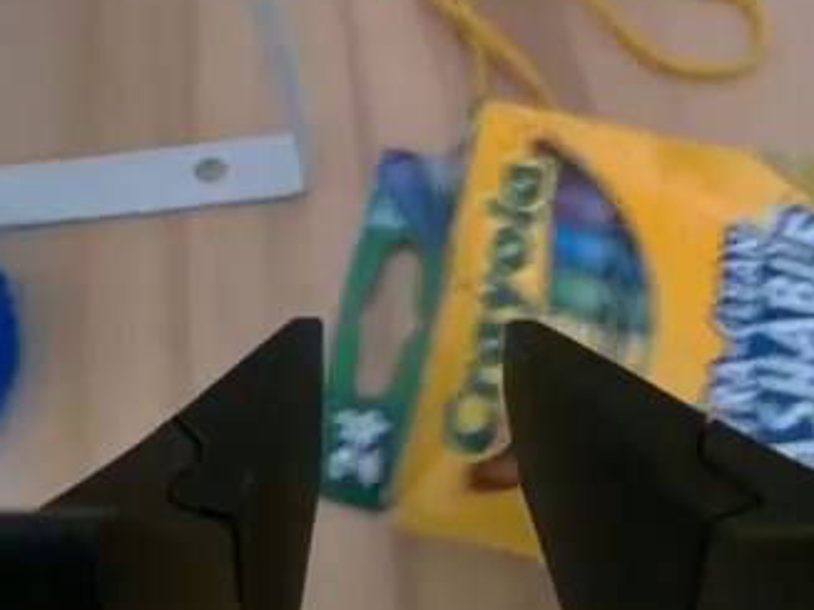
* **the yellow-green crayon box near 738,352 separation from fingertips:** 55 millimeters
